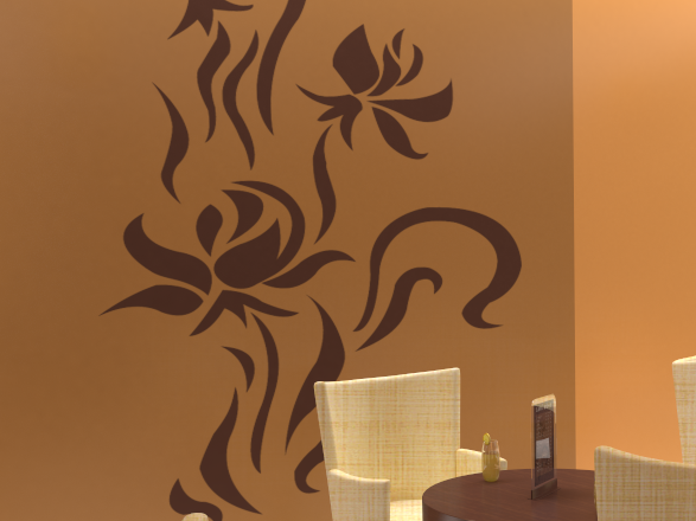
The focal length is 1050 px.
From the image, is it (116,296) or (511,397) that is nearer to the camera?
(116,296)

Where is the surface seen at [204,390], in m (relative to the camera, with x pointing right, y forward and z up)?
(-0.62, 4.62, -0.57)

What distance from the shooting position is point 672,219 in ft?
18.6

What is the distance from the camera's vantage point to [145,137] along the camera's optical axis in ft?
14.8

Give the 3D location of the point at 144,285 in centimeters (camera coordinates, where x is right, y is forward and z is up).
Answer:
(-86, 452, -11)

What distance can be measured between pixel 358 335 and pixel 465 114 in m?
1.21

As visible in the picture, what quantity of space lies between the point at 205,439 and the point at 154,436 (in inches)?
8.8

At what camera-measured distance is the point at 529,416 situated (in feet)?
17.3

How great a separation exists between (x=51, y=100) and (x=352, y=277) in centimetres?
150

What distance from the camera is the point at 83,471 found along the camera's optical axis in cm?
441

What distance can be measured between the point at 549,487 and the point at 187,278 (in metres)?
1.86

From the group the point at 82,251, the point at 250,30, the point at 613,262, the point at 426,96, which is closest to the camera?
the point at 82,251

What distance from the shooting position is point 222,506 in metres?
4.64

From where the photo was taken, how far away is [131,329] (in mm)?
4494

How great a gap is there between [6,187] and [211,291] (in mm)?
926

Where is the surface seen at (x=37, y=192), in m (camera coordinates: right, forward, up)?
(-1.24, 4.35, 0.27)

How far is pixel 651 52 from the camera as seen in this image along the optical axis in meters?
5.60

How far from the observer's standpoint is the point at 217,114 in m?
4.65

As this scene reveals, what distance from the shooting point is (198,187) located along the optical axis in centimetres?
461

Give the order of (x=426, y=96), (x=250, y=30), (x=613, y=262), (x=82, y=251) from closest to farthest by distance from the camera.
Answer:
(x=82, y=251)
(x=250, y=30)
(x=426, y=96)
(x=613, y=262)

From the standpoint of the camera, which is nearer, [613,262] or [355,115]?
[355,115]

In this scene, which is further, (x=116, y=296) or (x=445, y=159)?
(x=445, y=159)

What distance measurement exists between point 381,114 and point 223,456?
1.73 m
